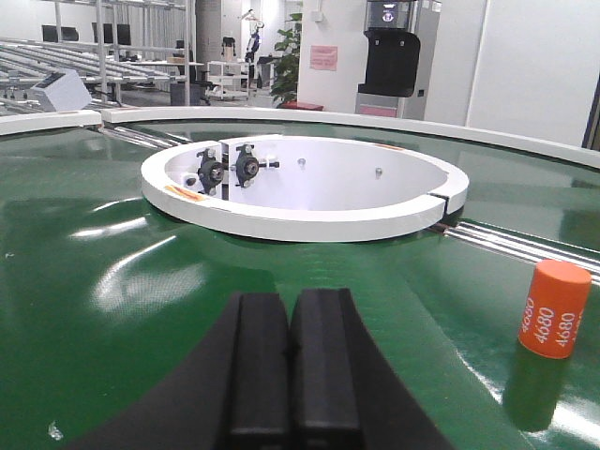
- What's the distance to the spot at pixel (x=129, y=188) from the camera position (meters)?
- 0.792 meters
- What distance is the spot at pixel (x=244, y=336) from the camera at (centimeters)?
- 10.0 centimeters
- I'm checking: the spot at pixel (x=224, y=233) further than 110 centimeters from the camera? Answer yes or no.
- no
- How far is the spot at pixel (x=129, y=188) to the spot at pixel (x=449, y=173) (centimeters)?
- 58.2 centimeters
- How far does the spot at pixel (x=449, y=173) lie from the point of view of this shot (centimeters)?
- 87.7 centimeters
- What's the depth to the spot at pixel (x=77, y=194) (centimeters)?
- 74.7 centimeters
